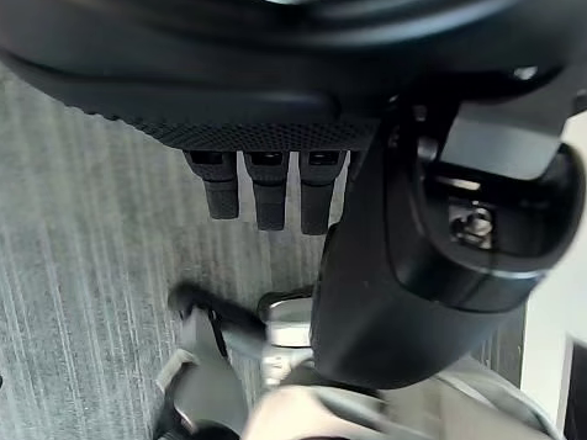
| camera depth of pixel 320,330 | 9.1 cm |
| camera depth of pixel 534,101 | 5.3 cm |
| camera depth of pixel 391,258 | 6.4 cm |
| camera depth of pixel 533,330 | 59.7 cm |
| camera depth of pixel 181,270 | 60.6 cm |
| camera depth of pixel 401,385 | 9.0 cm |
